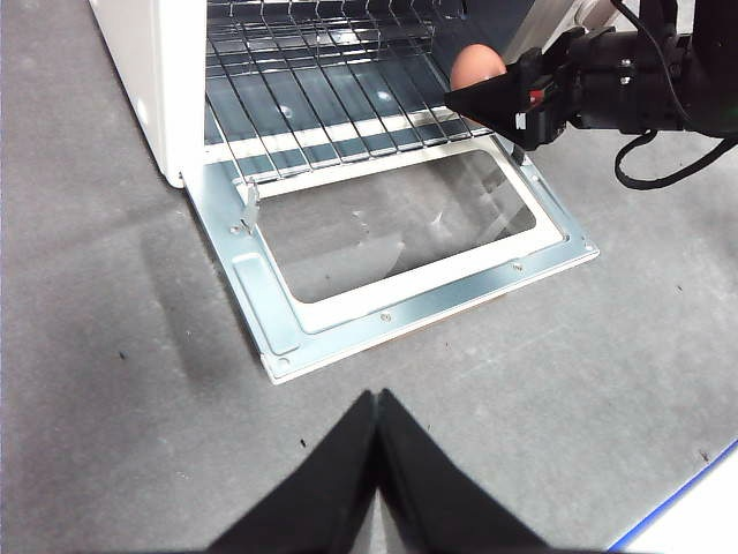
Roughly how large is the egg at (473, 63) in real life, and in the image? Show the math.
Actual size ≈ 3.7 cm
Opposite edges: (452, 71), (498, 55)
Size in pixels = √((498 − 452)² + (71 − 55)²) = 49 px
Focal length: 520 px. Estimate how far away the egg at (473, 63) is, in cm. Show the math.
Distance from the camera = focal length × actual size / size in pixels = 520 × 3.7 / 49 = 39.3 cm
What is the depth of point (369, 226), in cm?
43.3
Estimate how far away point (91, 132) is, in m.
0.40
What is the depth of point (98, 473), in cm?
29.0
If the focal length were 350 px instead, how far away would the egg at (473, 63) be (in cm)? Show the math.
Distance from the camera = focal length × actual size / size in pixels = 350 × 3.7 / 49 = 26.4 cm
